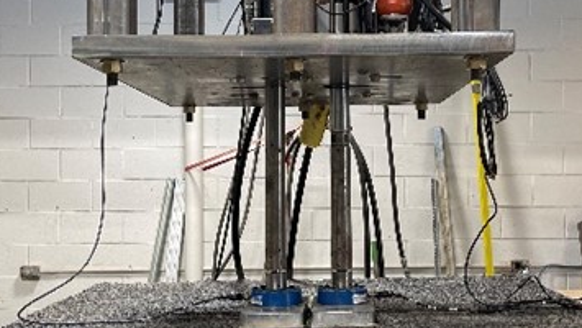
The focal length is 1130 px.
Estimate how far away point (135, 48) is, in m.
2.446
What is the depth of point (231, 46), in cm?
244.7
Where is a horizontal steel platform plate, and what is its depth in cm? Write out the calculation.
Pixel: (295, 66)
Edge pixels: (79, 59), (512, 50)
Apparent size = sqrt((512 - 79)**2 + (59 - 50)**2) = 433 px
Actual size ~ 99.2 cm
Distance from the camera = focal length * actual size / apparent size = 1130 * 99.2 / 433 = 258.9 cm
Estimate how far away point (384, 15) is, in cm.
290.9
